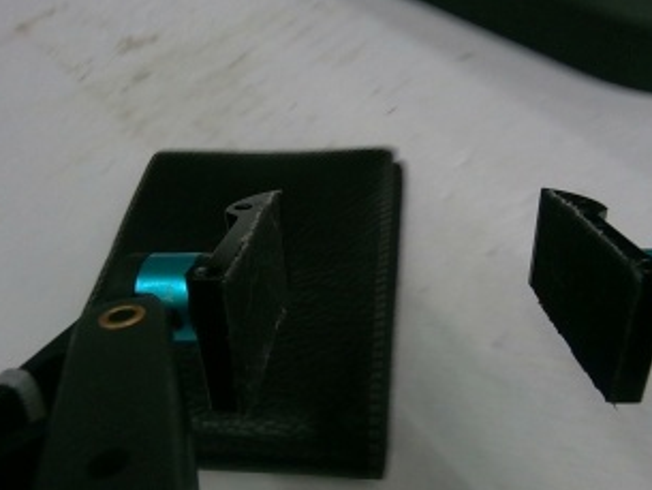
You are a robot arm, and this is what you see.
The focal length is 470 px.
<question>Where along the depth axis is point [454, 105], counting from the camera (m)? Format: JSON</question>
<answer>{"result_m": 0.196}</answer>
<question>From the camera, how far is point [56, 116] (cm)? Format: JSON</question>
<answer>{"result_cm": 22.9}</answer>
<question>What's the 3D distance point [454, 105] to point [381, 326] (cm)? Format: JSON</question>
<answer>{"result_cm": 10.8}</answer>
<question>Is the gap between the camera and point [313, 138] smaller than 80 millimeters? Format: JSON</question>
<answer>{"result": false}</answer>
